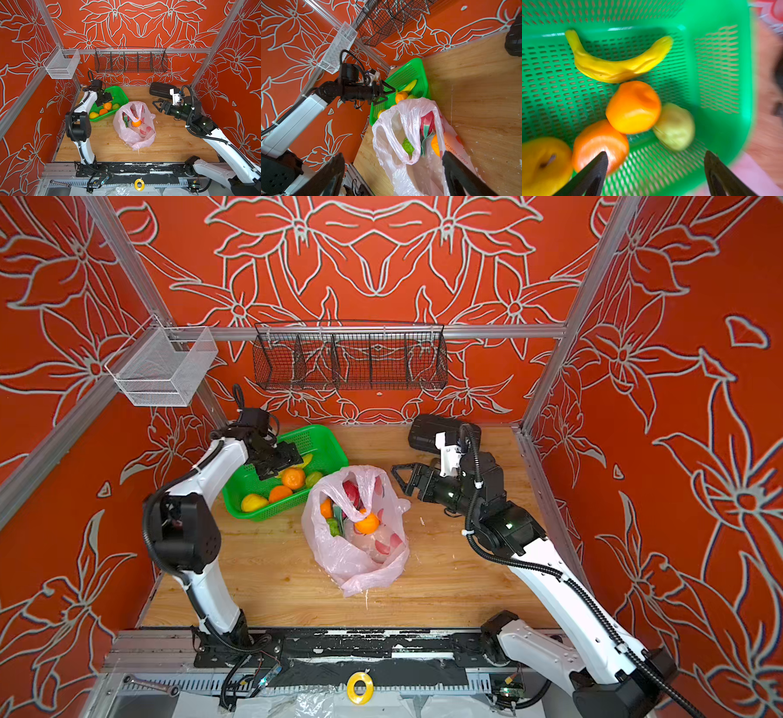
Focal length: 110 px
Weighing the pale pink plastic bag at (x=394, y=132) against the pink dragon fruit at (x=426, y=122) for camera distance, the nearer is the pale pink plastic bag.
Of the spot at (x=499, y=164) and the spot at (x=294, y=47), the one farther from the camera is the spot at (x=294, y=47).
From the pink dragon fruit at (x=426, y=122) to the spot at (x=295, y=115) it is 40.7 centimetres.
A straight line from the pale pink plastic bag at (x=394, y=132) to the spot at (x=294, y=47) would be 68.9 centimetres long.
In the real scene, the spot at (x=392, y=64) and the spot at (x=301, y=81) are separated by 60.4 centimetres, point to point.
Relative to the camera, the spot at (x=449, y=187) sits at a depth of 8.5 centimetres.
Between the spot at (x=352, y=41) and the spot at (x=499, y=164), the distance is 75.9 centimetres.
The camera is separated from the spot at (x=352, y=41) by 63.0 centimetres.
